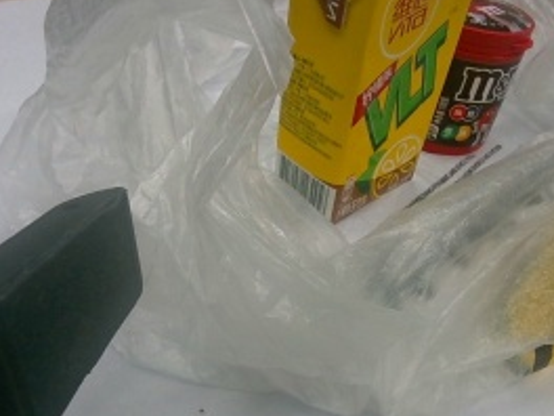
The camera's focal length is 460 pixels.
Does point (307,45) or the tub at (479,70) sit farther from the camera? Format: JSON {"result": "tub at (479,70)"}
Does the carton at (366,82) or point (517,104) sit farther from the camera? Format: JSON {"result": "point (517,104)"}
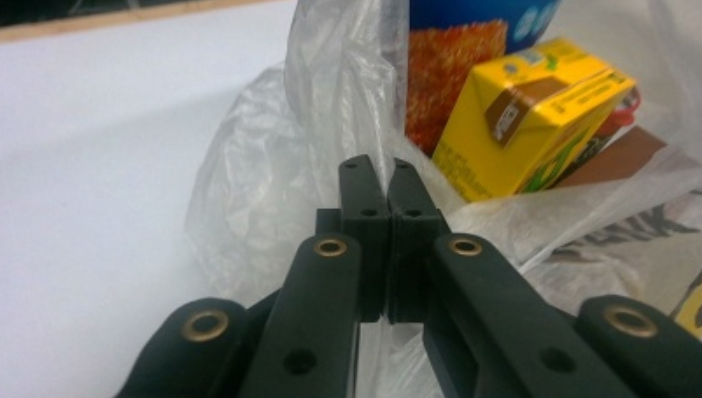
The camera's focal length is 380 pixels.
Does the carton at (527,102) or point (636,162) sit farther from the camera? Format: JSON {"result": "point (636,162)"}
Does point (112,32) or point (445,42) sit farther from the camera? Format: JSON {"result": "point (112,32)"}
